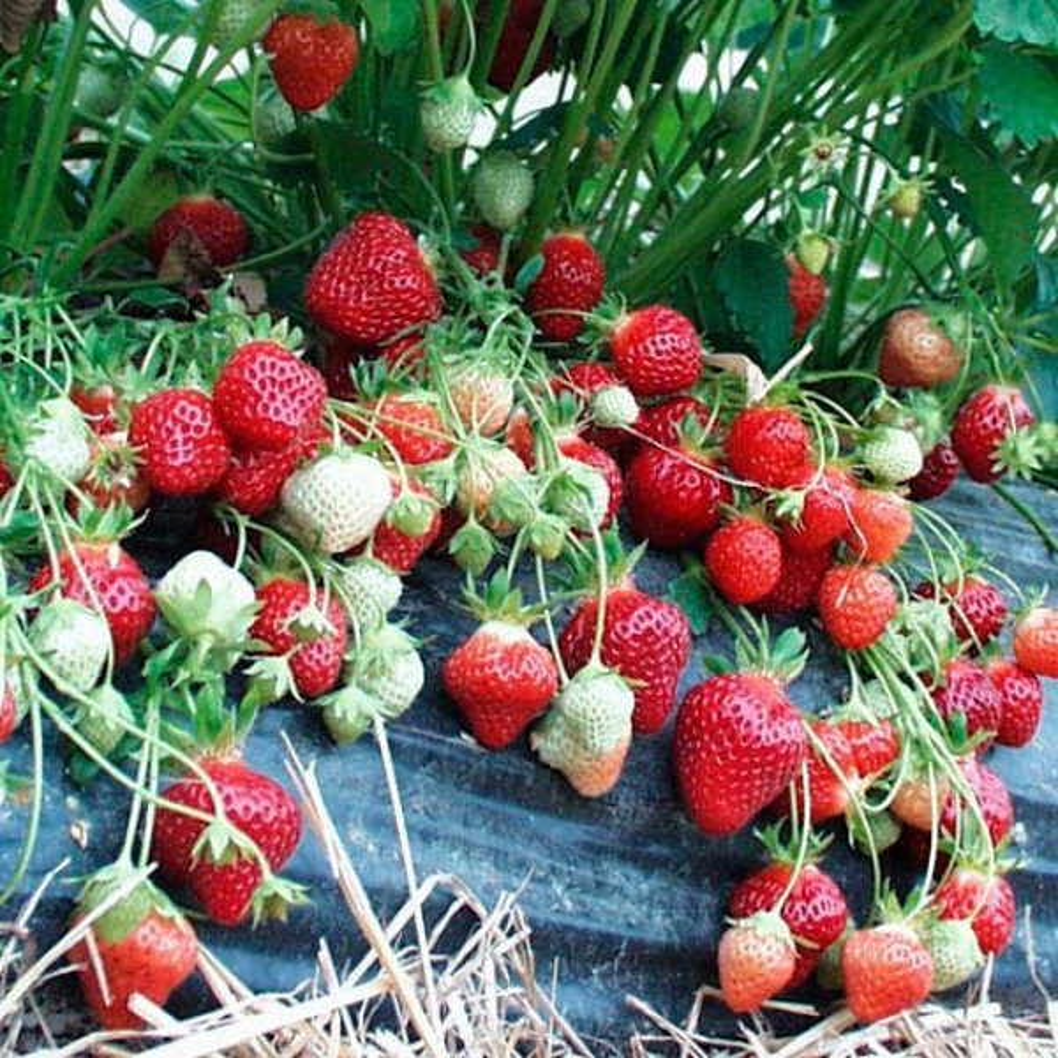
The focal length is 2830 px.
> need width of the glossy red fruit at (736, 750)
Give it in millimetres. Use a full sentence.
The real-world width of the glossy red fruit at (736, 750) is close to 36 mm.
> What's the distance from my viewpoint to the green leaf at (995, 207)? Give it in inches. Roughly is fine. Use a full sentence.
The camera is separated from the green leaf at (995, 207) by 36 in.
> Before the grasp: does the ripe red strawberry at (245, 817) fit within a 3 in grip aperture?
yes
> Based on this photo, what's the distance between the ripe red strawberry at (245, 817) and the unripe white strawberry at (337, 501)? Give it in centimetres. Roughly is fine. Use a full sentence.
As the crow flies, the ripe red strawberry at (245, 817) to the unripe white strawberry at (337, 501) is 10 cm.
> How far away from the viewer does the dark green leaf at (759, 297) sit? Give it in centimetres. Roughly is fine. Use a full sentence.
From where the picture was taken, the dark green leaf at (759, 297) is about 95 cm away.
